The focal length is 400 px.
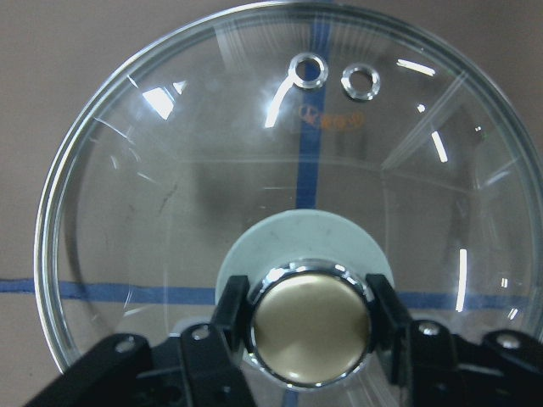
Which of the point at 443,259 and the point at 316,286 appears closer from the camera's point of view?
the point at 316,286

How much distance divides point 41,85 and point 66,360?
13.0 centimetres

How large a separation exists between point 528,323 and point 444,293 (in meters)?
0.04

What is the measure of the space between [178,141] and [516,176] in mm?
165

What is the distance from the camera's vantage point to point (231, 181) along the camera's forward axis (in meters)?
0.20

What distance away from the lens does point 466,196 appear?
0.656 feet

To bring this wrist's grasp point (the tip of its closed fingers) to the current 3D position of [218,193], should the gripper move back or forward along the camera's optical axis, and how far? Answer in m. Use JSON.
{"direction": "forward", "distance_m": 0.039}

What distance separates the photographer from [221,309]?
0.411 feet

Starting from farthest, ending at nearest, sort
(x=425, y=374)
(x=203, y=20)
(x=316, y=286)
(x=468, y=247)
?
(x=468, y=247) → (x=203, y=20) → (x=316, y=286) → (x=425, y=374)

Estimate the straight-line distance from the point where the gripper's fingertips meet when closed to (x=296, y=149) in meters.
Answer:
0.07

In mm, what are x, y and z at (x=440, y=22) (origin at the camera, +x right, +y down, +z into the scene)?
(75, -84, 184)

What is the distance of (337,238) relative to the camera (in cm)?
15.3

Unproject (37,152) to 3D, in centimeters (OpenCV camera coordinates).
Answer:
(-11.6, -2.4, 19.1)

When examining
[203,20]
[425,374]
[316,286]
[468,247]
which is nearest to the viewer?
[425,374]

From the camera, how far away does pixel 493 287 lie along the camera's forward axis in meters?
0.21

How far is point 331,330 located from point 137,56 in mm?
145

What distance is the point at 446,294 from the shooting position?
217mm

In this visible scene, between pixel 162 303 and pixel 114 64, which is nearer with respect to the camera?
pixel 114 64

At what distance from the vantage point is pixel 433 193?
0.20m

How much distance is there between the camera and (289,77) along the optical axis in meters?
0.18

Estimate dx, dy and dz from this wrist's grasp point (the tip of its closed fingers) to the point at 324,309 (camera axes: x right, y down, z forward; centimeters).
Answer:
(0.4, -0.3, -2.6)

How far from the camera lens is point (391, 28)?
0.590ft

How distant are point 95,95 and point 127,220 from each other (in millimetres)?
61

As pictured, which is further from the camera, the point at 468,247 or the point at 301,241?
the point at 468,247

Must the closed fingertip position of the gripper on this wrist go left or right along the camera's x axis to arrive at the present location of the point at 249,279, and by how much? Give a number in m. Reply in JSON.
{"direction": "left", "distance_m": 0.023}

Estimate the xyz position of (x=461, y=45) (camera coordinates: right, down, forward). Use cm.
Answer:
(8.7, -7.4, 18.7)

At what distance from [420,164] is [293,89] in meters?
0.07
